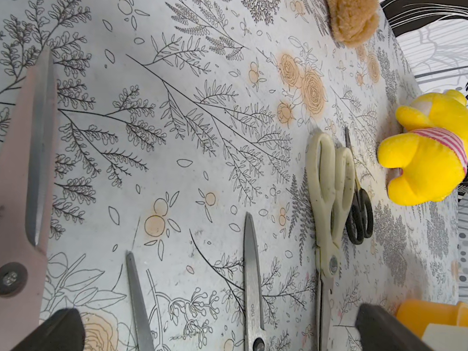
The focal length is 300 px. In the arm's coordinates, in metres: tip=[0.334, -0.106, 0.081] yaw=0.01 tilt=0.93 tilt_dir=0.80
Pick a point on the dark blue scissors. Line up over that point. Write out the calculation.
Dark blue scissors: at (360, 221)
Spot straight below the gripper: (113, 276)
Error right in the image ≈ 0.268 m
Error up in the image ≈ 0.011 m
Image right, in the arm's axes = (cos(yaw), sin(yaw)) = (cos(0.01), sin(0.01)) = (1.000, 0.010)
Image up, in the arm's axes = (-sin(yaw), cos(yaw)) = (-0.010, 1.000)
Move = error right × image right + error up × image up = 0.268 × (1.000, 0.010) + 0.011 × (-0.010, 1.000) = (0.268, 0.014) m
Goal = tip + move = (0.334, -0.106) + (0.268, 0.014) = (0.602, -0.092) m
Length of the move = √(0.268² + 0.014²) = 0.268 m
Lined up before moving (within 0.02 m)? 0.268 ≥ 0.02, so no
